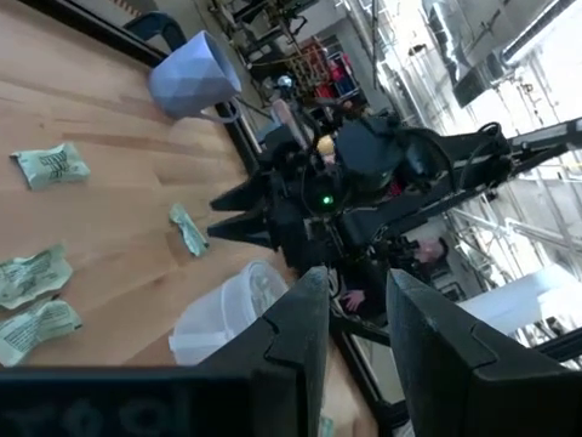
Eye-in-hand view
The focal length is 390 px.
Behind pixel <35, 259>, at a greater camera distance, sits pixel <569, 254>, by 3.46 m.
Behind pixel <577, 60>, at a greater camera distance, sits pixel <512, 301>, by 0.82 m.
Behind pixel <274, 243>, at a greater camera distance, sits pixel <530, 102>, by 3.06 m.
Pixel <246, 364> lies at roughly 0.06 m from the camera.
